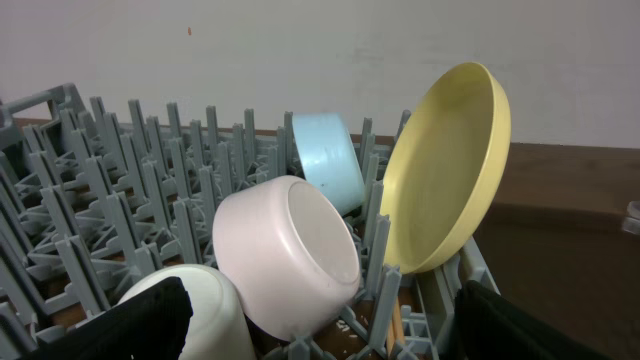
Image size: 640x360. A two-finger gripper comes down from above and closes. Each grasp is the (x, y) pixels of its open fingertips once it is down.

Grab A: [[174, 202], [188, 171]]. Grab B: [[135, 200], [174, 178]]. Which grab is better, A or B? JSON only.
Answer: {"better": "B", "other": "misses"}

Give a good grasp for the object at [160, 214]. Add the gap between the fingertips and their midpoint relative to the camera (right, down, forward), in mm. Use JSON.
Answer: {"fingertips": [[147, 206], [161, 174]], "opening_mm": 57, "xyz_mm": [-163, 8, 314]}

